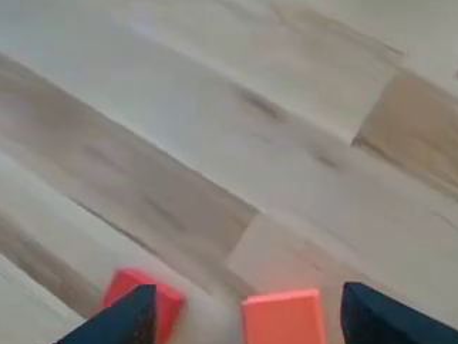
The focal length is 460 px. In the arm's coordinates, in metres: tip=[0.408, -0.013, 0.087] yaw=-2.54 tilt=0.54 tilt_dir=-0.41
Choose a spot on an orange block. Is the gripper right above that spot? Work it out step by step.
Orange block: pixel (282, 316)
Going straight down, the gripper lands at: (292, 289)
Error right in the image: about -0.003 m
Error up in the image: about -0.010 m
Image right, in the arm's axes = (cos(yaw), sin(yaw)) = (cos(-2.54), sin(-2.54)) = (-0.824, -0.566)
Image up, in the arm's axes = (-sin(yaw), cos(yaw)) = (0.566, -0.824)
Move = error right * image right + error up * image up = -0.003 * (-0.824, -0.566) + (-0.010) * (0.566, -0.824) = (-0.003, 0.010) m
New position = tip + move = (0.408, -0.013) + (-0.003, 0.010) = (0.405, -0.003) m
Length of the move = sqrt((-0.003)^2 + 0.010^2) = 0.010 m
Lined up (within 0.02 m)? 0.010 < 0.02, so yes
